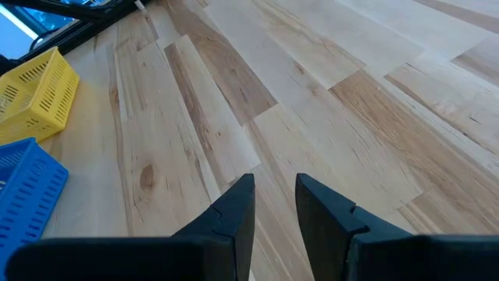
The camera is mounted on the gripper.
How far does the arm still need to advance before the fingertips are even with the blue basket at pixel column 33, row 176 in cm?
Still 13.8 cm.
fingertips to the yellow basket at pixel column 39, row 85, forward component along the tool axis only in cm?
Close to 25.8 cm.
How far does the yellow basket at pixel column 39, row 85 sit to either side of the jaws in cm?
30.9 cm left, roughly.
left or right of the jaws: the blue basket at pixel column 33, row 176
Left.
